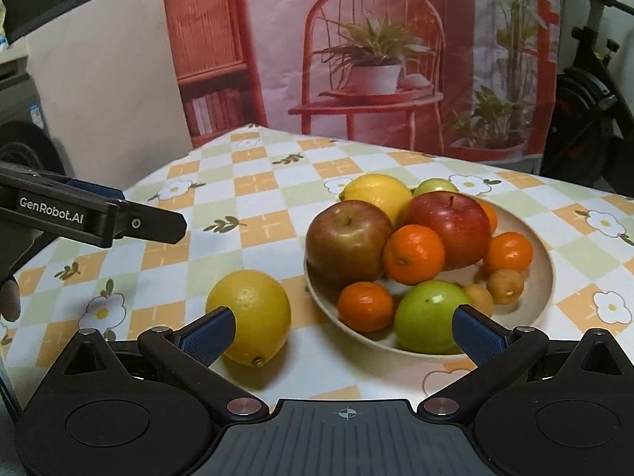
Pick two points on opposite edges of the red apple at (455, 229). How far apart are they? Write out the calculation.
Physical span ≈ 6.5 cm
Opposite edges: (425, 193), (480, 259)
Apparent span = √((480 − 425)² + (259 − 193)²) = 86 px
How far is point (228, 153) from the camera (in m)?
0.53
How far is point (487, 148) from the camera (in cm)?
107.9
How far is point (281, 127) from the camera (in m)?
0.87
